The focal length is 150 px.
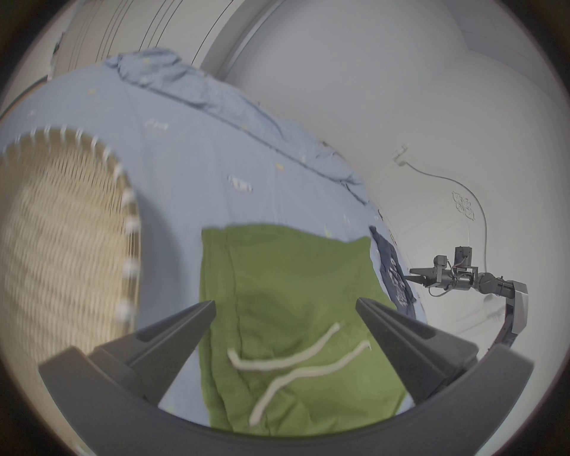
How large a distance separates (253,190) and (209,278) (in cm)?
19.9

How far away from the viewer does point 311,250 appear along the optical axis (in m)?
0.29

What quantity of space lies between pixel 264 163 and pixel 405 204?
3.593 ft

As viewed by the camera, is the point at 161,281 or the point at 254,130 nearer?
the point at 161,281

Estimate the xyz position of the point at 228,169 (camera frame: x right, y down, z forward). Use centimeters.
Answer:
(-11.2, -11.5, 28.0)

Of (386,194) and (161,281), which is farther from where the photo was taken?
(386,194)

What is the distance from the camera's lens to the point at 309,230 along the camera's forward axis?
0.33 metres

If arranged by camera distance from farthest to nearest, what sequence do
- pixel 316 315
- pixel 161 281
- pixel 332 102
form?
pixel 332 102
pixel 316 315
pixel 161 281

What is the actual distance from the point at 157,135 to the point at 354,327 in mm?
494

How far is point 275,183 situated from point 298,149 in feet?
0.95

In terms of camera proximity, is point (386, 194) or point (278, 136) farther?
point (386, 194)

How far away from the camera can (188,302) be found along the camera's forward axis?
5.02 inches

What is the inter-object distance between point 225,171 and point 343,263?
308 mm

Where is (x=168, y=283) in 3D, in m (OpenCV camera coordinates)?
(-0.116, 0.055, 0.125)

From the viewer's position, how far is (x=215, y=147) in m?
0.29

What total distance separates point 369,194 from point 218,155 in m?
1.32

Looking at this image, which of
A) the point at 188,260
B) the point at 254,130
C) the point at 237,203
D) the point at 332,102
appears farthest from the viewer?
the point at 332,102

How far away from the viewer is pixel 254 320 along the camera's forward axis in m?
0.14

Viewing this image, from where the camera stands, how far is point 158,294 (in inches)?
4.44

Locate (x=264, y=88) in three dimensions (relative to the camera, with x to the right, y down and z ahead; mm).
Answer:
(-188, -1209, 1032)

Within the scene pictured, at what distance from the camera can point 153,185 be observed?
163 mm

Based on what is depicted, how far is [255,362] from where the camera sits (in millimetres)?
112

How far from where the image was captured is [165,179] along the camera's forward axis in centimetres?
18.0
